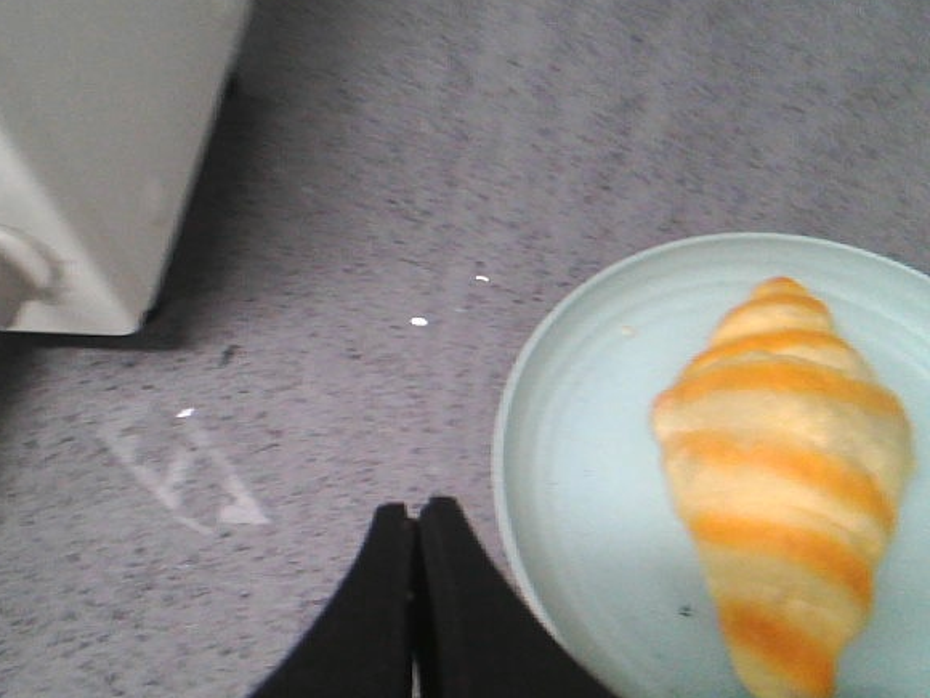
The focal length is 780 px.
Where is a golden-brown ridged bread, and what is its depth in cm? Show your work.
Pixel: (786, 443)
Edges: (734, 308), (854, 635)
Size in the image = sqrt((854 - 734)**2 + (635 - 308)**2) = 348 px
Physical size ~ 11.6 cm
Depth = focal length * physical size / size in the image = 780 * 11.6 / 348 = 26.0 cm
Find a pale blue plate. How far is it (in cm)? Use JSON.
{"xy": [600, 552], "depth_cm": 27.6}
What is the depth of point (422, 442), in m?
0.308
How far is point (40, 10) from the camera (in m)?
0.232
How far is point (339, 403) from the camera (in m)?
0.320
